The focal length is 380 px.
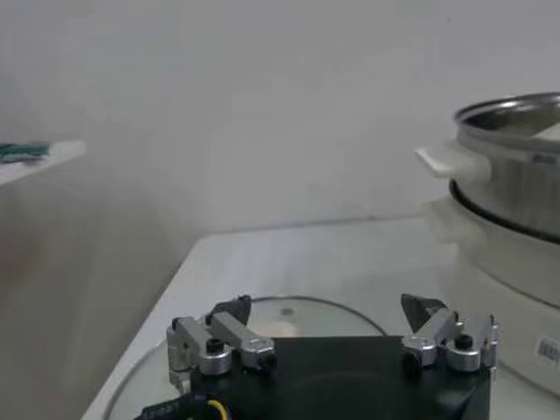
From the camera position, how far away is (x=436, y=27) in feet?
1.804

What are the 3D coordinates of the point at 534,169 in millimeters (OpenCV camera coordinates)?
(179, -29, 249)

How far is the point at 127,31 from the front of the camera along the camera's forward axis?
1.949 ft

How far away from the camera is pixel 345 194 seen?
667mm

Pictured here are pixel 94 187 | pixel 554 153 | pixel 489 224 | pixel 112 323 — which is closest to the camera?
pixel 554 153

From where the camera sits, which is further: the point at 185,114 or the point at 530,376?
the point at 185,114

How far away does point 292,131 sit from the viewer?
63.2 centimetres

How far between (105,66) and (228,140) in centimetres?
22.2

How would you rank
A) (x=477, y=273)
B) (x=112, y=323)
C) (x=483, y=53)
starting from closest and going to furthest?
(x=477, y=273)
(x=483, y=53)
(x=112, y=323)

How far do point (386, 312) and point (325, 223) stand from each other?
0.907 feet

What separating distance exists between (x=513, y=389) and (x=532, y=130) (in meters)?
0.276

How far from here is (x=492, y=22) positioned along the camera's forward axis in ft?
1.765

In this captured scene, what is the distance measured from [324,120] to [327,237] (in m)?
0.196

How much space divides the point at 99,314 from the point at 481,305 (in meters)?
0.745

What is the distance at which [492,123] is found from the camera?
0.389 m

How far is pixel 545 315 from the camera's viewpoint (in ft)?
0.893

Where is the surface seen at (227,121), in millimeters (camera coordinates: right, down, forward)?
(-86, -147, 635)

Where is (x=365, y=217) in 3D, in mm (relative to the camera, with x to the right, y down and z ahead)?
(158, 14, 680)

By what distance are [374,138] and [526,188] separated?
381 millimetres

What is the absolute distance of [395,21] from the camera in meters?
0.553

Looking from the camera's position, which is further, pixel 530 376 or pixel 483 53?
pixel 483 53

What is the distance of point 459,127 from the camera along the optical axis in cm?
32.6

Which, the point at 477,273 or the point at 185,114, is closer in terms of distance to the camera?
the point at 477,273
